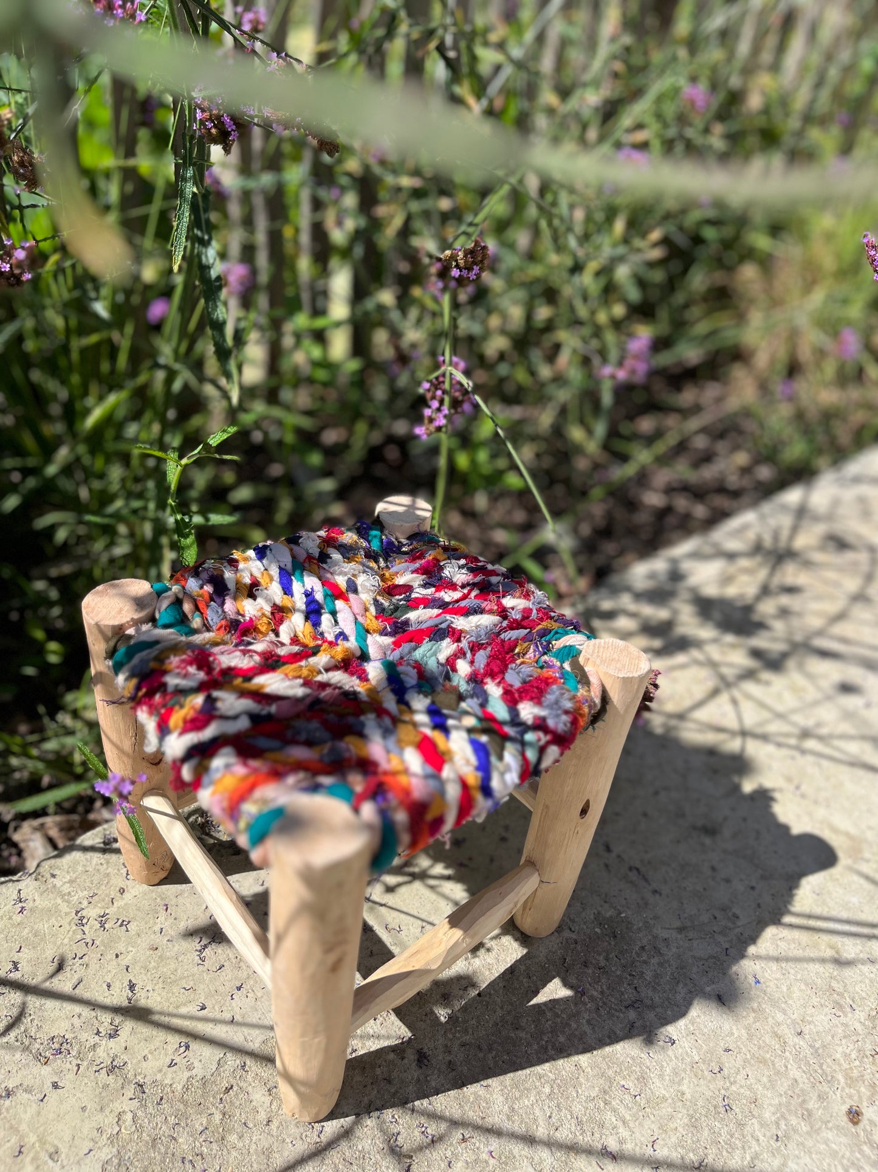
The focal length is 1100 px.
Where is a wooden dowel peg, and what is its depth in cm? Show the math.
Location: (316, 944)
Opposite edges: (307, 1119), (321, 794)
Apparent size = sqrt((321 - 307)^2 + (1119 - 794)^2) = 325 px
True size: about 16.5 cm
Depth = focal length * true size / apparent size = 1100 * 16.5 / 325 = 55.8 cm
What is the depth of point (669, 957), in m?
0.774
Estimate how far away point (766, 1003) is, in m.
0.751
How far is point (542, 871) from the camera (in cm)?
72.7
